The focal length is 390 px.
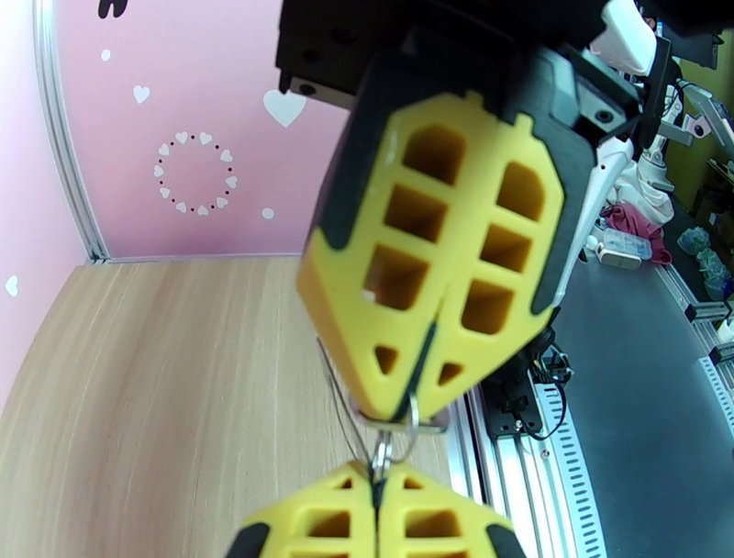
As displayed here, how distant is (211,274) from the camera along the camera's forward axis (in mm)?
606

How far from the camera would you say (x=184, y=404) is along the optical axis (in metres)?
0.42

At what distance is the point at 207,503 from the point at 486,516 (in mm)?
387

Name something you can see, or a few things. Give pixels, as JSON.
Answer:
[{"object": "thin ring", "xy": [416, 425]}]

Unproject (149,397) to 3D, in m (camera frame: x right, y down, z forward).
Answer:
(-0.300, 0.146, 0.425)

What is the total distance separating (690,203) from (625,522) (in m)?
3.60

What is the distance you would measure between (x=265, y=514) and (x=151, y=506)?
39.8 centimetres

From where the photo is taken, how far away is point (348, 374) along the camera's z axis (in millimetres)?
70

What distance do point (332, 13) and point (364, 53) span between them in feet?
0.04

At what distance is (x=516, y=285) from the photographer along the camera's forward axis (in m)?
0.07

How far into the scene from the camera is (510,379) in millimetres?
454

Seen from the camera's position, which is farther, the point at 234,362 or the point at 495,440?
the point at 234,362

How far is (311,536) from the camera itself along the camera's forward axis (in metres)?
0.07

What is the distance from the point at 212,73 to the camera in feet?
1.66

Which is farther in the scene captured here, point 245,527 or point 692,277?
point 692,277

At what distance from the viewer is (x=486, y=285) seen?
0.236ft

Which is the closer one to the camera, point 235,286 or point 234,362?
point 234,362

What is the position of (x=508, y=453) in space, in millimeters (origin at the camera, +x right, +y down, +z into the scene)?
(152, 191, 394)
